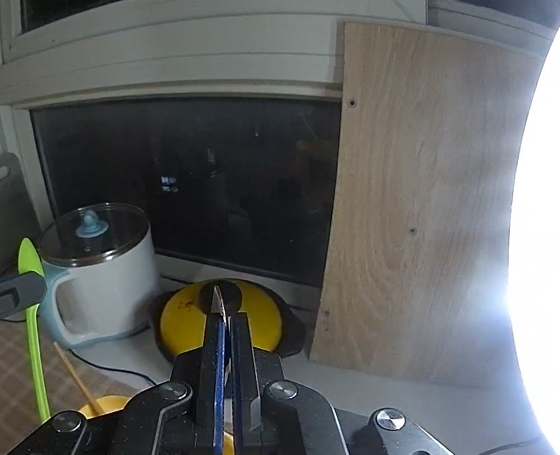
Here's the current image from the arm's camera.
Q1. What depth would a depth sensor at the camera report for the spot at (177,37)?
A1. ~35.2 cm

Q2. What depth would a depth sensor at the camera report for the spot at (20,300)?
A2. ~13.9 cm

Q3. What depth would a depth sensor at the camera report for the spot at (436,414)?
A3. ~35.9 cm

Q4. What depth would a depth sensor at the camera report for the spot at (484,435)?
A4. ~32.1 cm

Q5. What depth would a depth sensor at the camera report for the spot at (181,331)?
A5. ~35.8 cm

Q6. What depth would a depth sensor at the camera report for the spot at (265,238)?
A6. ~53.4 cm

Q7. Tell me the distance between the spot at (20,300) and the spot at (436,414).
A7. ~45.1 cm

